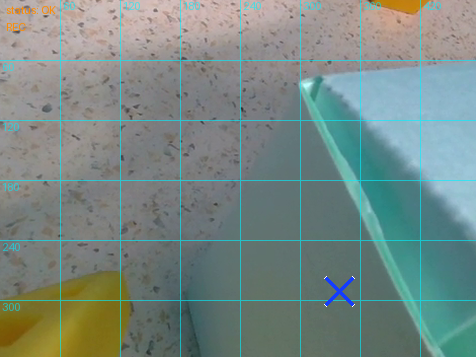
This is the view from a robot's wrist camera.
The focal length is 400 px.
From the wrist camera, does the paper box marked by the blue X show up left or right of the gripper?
Right
